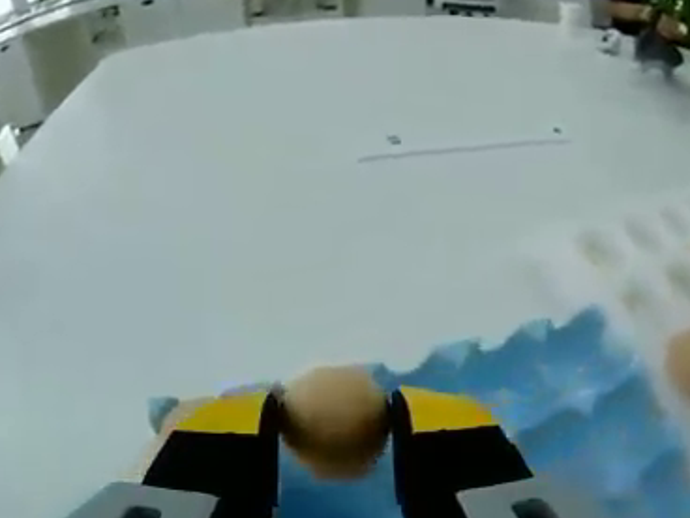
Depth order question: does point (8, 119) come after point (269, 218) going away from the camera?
Yes.
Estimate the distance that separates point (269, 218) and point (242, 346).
11.4cm.
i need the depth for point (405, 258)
27.3cm.
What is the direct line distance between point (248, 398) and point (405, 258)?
18.7cm.
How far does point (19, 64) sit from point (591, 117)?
311.8cm.
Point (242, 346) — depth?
22.4cm.
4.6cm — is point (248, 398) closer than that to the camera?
No.
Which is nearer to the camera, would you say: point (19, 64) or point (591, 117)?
Point (591, 117).
